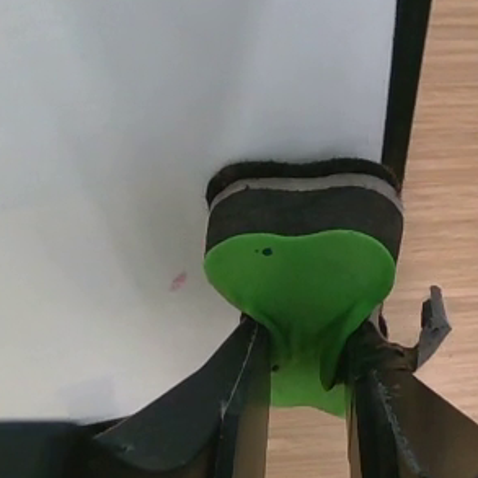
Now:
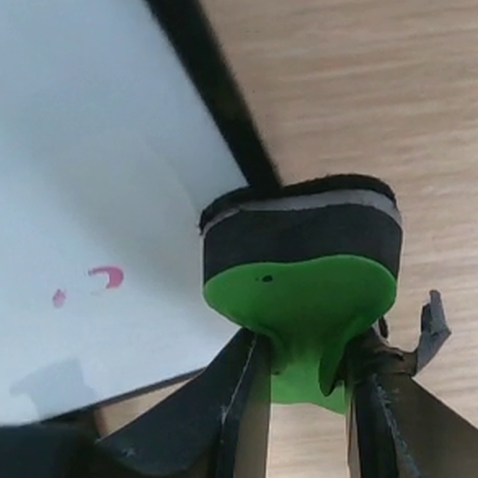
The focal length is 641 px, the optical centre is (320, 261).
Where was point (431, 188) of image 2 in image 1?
[446, 232]
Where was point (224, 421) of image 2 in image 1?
on the gripper
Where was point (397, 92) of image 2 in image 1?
[421, 149]
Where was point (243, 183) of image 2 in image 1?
moved
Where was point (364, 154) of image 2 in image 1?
hidden
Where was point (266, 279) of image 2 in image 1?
moved
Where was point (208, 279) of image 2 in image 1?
moved
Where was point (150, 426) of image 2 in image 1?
on the gripper
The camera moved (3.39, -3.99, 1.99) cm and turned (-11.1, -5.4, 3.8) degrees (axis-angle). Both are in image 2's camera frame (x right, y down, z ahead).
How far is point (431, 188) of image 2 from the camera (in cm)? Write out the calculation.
Match in image 1: (446, 232)
Lens distortion: small
Without the rotation = (446, 232) rotated by (11.1, 5.4, -3.8) degrees = (508, 92)
Disparity in y = 92 − 188 = -96 px
Pixels from centre = 92 − 261 = -169 px
Depth = (focal length × move down − pixels from centre × move ahead) / disparity = (641 × (-3.99) − (-169) × 1.99) / (-96) = (-2557.59 − (-336.31)) / (-96) = -2221.28 / (-96) = 23.1 cm
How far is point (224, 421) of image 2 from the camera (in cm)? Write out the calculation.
Match in image 1: it moves with the camera, so can't triangulate
Depth ≈ 8.9 cm
